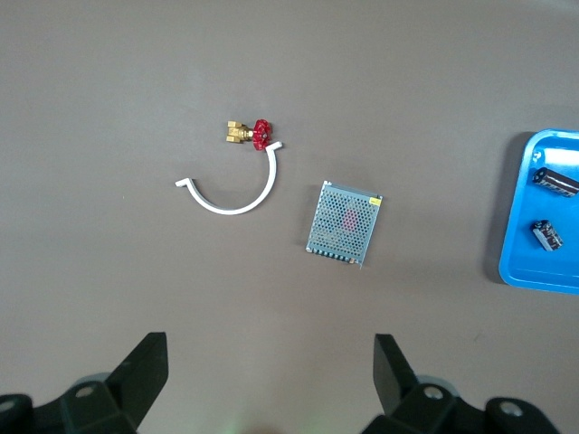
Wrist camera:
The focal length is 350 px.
> Now find how far the surface at <42, 131> is from the surface at <95, 322>.
1: 14.9 in
2: 8.9 in
1
> Judging by depth only, is the surface at <47, 393> nearer to the viewer than the surface at <479, 173>?
1: Yes
2: No
2
> So how far away from us is the surface at <285, 303> in this picture?
1: 17.3 in
2: 25.9 in
3: 58.0 in
4: 38.8 in
2
> How far is the surface at <95, 322> from where the picture was taken?
1: 59.1 in
2: 27.3 in
2
> Next, the distance between the surface at <479, 173> and the surface at <47, 393>.
1: 79.4 in
2: 37.4 in
3: 168.4 in
4: 17.7 in
2
> Camera distance of the surface at <131, 224>?
1: 13.6 in
2: 93.8 in
3: 49.3 in
4: 25.9 in
4
> If I'm looking through this camera, how far away is the surface at <3, 127>?
1: 13.2 in
2: 25.4 in
3: 6.9 in
2
